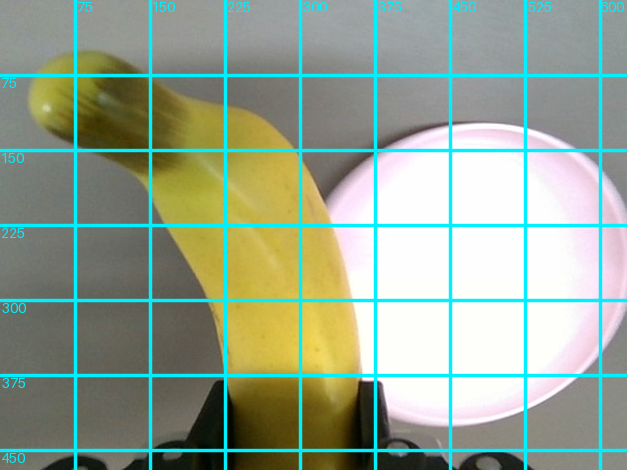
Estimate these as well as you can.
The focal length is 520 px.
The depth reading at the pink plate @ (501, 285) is 33.0cm.
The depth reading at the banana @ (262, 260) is 12.7cm.
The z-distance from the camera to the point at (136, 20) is 28.5cm.
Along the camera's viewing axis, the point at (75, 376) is 36.0cm out.
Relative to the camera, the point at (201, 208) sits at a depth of 12.2cm.
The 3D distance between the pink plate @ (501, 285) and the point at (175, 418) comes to 24.4cm.
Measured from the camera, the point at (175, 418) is 37.1cm away.
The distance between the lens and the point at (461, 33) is 28.5cm.
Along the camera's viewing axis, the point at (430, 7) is 28.1cm out.
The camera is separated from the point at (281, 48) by 28.9cm.
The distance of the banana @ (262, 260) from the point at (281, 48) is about 19.7cm.
